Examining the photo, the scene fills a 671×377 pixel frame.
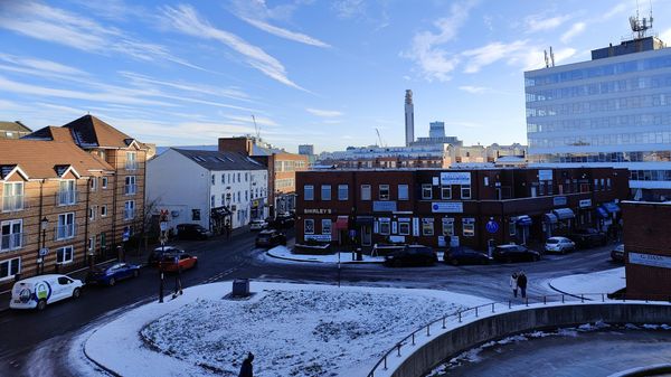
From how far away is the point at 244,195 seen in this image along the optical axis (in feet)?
198

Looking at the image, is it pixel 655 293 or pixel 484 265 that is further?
pixel 484 265

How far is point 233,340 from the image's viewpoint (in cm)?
1717

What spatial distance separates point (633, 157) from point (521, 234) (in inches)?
1821

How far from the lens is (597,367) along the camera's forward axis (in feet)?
47.5

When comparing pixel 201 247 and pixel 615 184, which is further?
pixel 615 184

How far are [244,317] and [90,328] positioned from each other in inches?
259

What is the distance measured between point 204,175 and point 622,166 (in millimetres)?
67711

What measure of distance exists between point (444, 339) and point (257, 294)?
11.9 meters

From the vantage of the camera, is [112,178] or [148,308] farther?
[112,178]

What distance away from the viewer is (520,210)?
40.3 meters

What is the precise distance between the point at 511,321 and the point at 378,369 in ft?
26.7

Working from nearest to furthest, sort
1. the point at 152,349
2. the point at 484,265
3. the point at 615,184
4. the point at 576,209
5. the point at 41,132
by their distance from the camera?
1. the point at 152,349
2. the point at 484,265
3. the point at 41,132
4. the point at 576,209
5. the point at 615,184

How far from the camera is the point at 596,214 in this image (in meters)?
50.7

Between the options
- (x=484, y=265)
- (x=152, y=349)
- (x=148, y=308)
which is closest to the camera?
(x=152, y=349)

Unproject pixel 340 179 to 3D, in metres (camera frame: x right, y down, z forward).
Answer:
(0.48, -0.86, 42.19)

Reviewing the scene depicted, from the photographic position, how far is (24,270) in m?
28.3

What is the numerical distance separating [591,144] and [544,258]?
178 ft

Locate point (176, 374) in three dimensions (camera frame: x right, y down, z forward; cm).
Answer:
(-510, 594, 1400)

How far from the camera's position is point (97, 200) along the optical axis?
3762 centimetres

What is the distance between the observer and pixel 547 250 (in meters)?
37.0

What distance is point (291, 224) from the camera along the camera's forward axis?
58594 millimetres

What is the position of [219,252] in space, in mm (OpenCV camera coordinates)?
(-10549, 5810, 39906)
